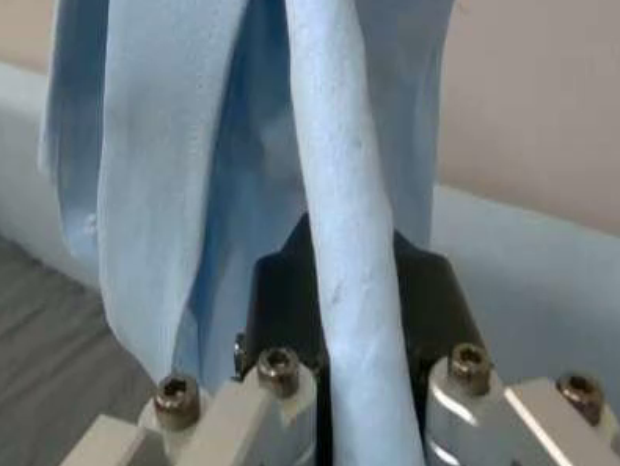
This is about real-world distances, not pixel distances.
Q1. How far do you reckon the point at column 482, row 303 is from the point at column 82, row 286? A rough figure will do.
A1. Approximately 37 in.

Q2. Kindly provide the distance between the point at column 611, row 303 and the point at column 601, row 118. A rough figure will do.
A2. About 7 in apart.

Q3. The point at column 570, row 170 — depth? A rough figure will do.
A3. 27 in, roughly.

